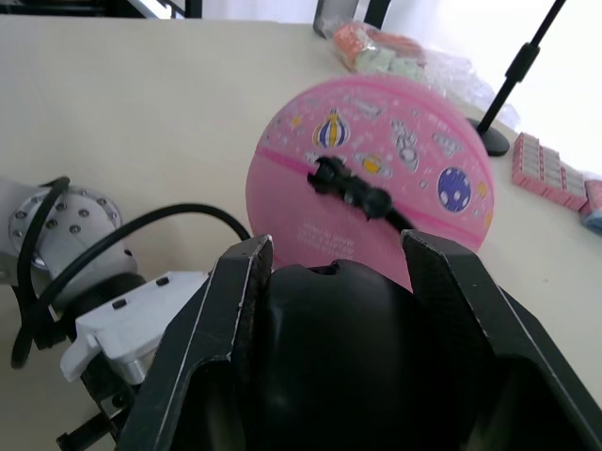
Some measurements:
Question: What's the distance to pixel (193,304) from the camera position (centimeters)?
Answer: 6.6 centimeters.

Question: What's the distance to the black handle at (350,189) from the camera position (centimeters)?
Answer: 17.9 centimeters.

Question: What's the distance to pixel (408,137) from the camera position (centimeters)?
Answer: 20.4 centimeters.

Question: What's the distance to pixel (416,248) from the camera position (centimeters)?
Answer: 8.9 centimeters.

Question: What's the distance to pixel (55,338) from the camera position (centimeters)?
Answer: 18.9 centimeters.

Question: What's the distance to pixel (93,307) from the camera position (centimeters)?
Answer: 18.4 centimeters.

